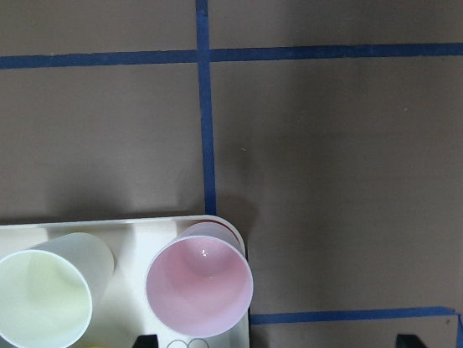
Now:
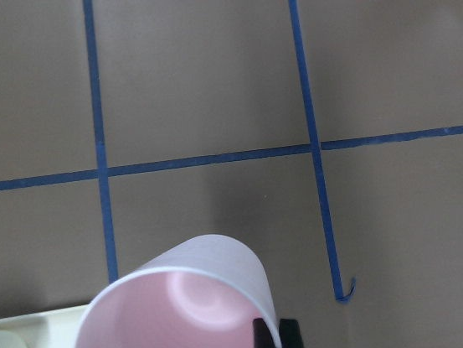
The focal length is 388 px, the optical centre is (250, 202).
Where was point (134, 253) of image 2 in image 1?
[235, 163]
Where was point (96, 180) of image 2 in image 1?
[195, 65]
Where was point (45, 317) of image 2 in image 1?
[131, 224]
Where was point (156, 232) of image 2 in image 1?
[264, 141]
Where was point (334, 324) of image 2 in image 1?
[456, 272]
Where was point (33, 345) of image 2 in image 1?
[119, 253]
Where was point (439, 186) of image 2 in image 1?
out of view
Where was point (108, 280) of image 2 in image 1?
[204, 191]
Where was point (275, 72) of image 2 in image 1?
out of view
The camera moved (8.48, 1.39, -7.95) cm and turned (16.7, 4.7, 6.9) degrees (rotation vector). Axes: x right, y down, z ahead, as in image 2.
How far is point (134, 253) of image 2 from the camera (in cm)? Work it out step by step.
In image 1: (235, 163)
Lens distortion: small
Without the rotation = (235, 163) rotated by (-16.7, -4.7, -6.9) degrees = (205, 281)
Shift in x = 205 - 134 = 71 px
Pixels from centre = 205 - 250 = -45 px
Depth = (focal length * move right - pixels from centre * move ahead) / shift = (388 * 8.48 - (-45) * (-7.95)) / 71 = (3290.24 - 357.75) / 71 = 2932.49 / 71 = 41.3 cm
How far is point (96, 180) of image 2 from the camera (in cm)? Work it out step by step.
In image 1: (195, 65)
Lens distortion: small
Without the rotation = (195, 65) rotated by (-16.7, -4.7, -6.9) degrees = (157, 191)
Shift in x = 157 - 96 = 61 px
Pixels from centre = 157 - 250 = -93 px
Depth = (focal length * move right - pixels from centre * move ahead) / shift = (388 * 8.48 - (-93) * (-7.95)) / 61 = (3290.24 - 739.35) / 61 = 2550.89 / 61 = 41.8 cm
